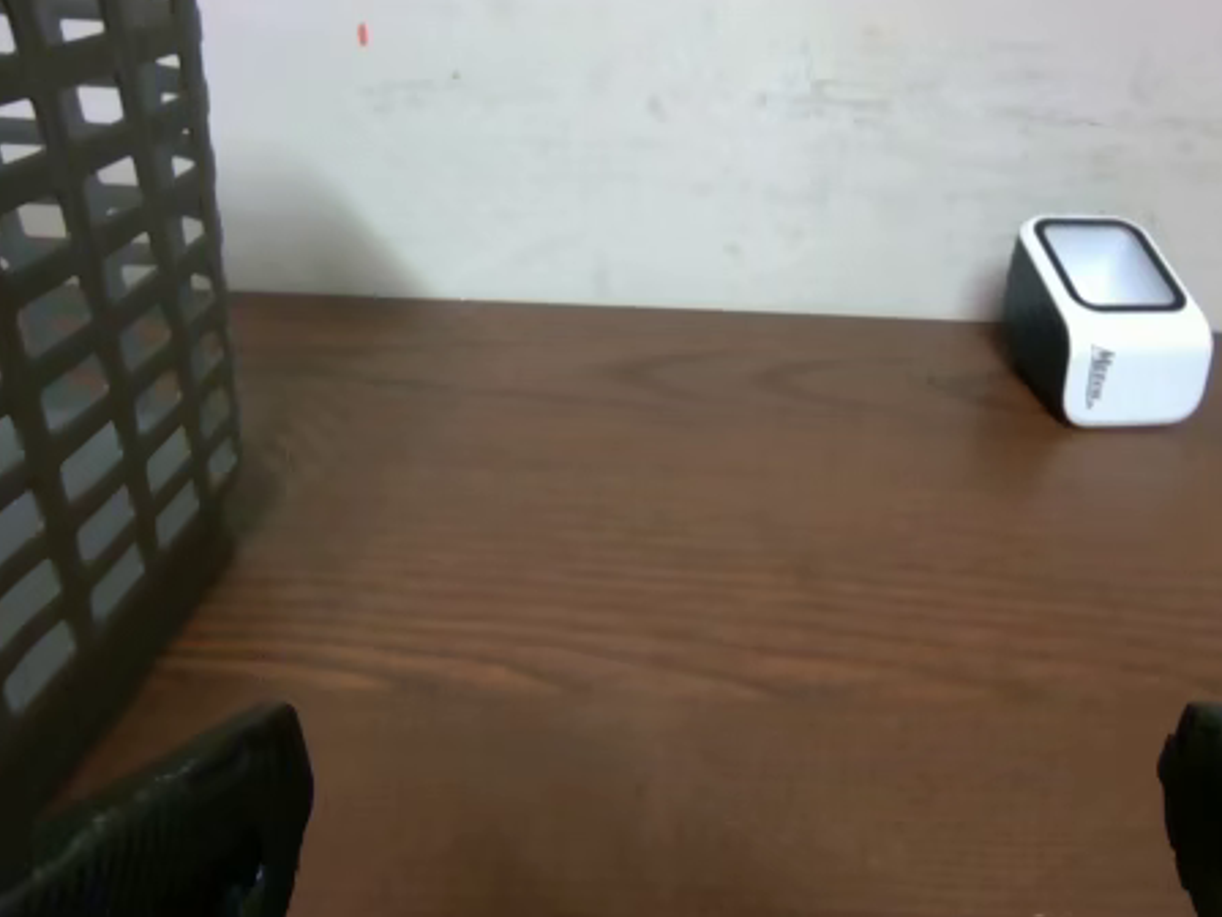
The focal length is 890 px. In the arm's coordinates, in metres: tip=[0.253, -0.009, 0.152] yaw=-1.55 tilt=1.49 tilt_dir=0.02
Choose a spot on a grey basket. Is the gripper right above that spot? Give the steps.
Grey basket: pixel (42, 347)
Spot straight below the gripper: below the image
Gap right in the image ≈ -0.185 m
Gap up in the image ≈ 0.151 m
Image right, in the arm's axes = (cos(yaw), sin(yaw)) = (cos(-1.55), sin(-1.55)) = (0.021, -1.000)
Image up, in the arm's axes = (-sin(yaw), cos(yaw)) = (1.000, 0.021)
Move = gap right * image right + gap up * image up = -0.185 * (0.021, -1.000) + 0.151 * (1.000, 0.021) = (0.147, 0.188) m
Goal = tip + move = (0.253, -0.009) + (0.147, 0.188) = (0.400, 0.179) m
Distance to move = sqrt(0.147^2 + 0.188^2) = 0.239 m
Lined up (within 0.02 m)? 0.239 >= 0.02, so no
